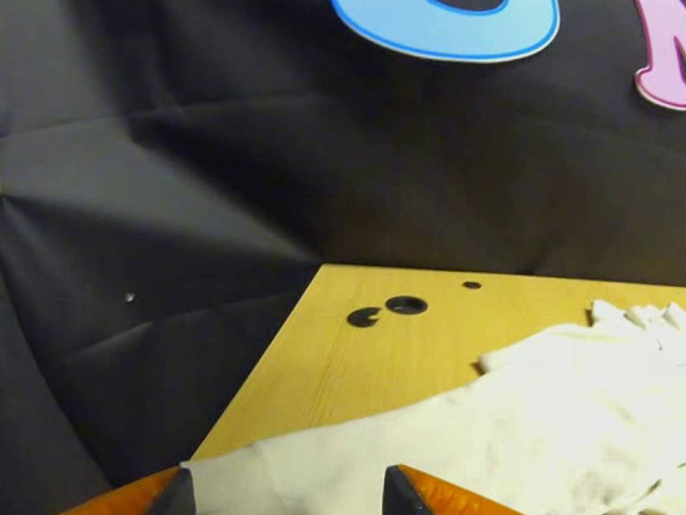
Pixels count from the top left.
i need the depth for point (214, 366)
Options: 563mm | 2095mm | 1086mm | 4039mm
563mm
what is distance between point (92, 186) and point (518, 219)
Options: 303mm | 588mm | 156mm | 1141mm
588mm
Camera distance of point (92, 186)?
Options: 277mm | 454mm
454mm
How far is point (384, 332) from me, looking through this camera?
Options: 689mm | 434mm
434mm
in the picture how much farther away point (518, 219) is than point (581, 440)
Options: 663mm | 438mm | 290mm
290mm
